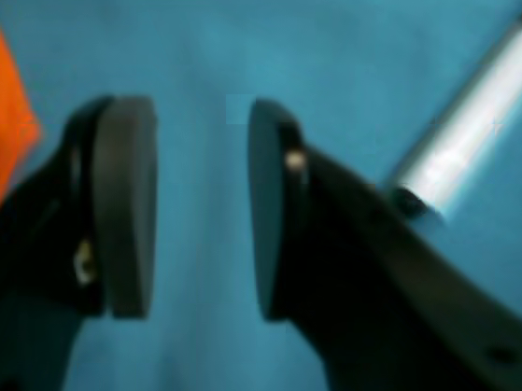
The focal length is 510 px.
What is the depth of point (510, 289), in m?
0.226
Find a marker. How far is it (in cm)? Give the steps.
Location: (443, 162)
Opposite edges: (471, 77), (518, 109)
Size in pixels = √((518 − 471)² + (109 − 77)²) = 57 px
Physical size ≈ 2.5 cm
Distance from the camera = focal length × physical size ÷ size in pixels = 510 × 2.5 ÷ 57 = 22.4 cm
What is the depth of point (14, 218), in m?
0.080
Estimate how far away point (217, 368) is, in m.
0.211
